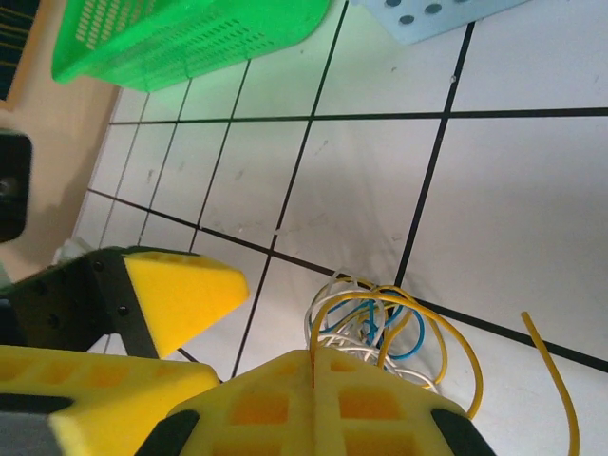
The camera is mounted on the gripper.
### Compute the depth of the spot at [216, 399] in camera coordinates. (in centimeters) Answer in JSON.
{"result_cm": 7}

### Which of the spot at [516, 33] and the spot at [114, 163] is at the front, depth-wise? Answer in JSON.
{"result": "spot at [516, 33]"}

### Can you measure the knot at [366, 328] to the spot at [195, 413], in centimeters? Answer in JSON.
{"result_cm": 15}

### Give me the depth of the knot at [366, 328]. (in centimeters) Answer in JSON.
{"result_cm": 20}

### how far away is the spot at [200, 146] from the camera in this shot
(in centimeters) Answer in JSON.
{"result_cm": 36}

